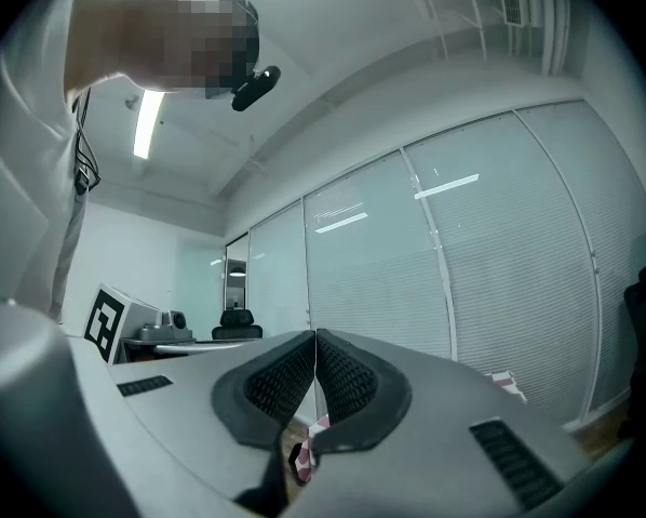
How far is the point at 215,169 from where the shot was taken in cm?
226.8

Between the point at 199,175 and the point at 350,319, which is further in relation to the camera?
the point at 199,175

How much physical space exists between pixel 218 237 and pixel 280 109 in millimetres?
2343

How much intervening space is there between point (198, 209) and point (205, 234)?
50.4cm

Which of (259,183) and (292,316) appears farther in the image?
(259,183)

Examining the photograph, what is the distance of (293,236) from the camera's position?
167.3 cm

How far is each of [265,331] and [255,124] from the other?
8.661 ft

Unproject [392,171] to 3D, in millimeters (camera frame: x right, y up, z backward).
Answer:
(558, 686, -1132)

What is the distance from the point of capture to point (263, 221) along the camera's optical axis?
2059 mm

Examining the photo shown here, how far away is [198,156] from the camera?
6.302 feet

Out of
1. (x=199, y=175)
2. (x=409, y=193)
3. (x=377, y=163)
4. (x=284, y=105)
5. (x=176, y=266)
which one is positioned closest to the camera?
(x=409, y=193)

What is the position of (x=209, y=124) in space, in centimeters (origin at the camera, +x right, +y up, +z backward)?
(-152.9, 177.5, -148.5)

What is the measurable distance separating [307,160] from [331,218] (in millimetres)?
887

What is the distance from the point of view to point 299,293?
59.40 inches

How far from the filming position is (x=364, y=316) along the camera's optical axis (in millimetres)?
1130

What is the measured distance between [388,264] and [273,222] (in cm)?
143.8

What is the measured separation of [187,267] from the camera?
7.080ft

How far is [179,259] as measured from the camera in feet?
6.826

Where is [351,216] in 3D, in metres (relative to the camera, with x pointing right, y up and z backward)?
(0.237, 0.346, -1.301)

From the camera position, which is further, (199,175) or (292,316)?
(199,175)

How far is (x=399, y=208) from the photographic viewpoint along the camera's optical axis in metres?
1.079

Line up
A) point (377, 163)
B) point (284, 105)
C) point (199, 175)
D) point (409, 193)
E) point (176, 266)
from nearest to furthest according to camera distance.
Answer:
point (409, 193) → point (377, 163) → point (284, 105) → point (176, 266) → point (199, 175)

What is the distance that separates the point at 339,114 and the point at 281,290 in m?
2.156
